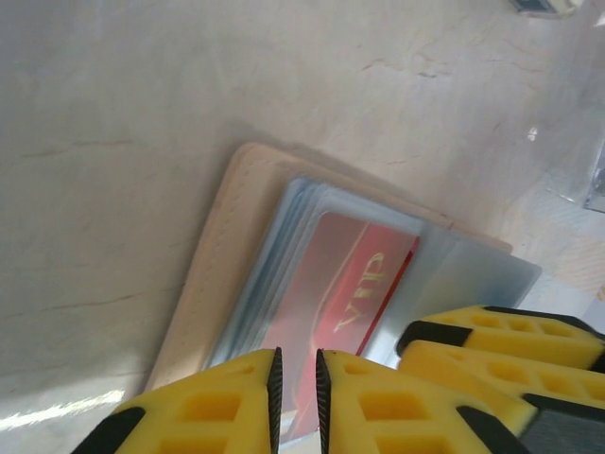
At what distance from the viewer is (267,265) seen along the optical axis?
9.5 centimetres

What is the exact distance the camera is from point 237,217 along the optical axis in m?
0.090

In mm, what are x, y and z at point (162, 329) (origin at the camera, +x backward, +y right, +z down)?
(-92, -33, 25)

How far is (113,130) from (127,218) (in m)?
0.018

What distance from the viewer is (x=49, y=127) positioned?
0.060 metres

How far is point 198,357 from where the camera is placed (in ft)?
0.326

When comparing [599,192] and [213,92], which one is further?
[599,192]

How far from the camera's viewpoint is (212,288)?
3.68 inches

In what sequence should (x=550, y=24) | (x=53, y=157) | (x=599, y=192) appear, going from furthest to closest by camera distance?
(x=599, y=192)
(x=550, y=24)
(x=53, y=157)

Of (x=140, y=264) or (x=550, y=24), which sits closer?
(x=140, y=264)

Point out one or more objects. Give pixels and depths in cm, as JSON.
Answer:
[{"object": "card holder", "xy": [219, 256], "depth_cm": 9.1}, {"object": "table", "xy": [143, 113], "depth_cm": 6.8}]

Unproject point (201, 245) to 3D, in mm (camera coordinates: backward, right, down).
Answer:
(-88, -23, 4)

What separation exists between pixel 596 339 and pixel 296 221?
11.6cm

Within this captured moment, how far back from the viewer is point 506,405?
0.310 ft

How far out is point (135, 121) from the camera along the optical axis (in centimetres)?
6.8

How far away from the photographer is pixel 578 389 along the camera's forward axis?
0.101m

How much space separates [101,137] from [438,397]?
0.075m

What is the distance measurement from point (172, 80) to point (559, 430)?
0.119 metres
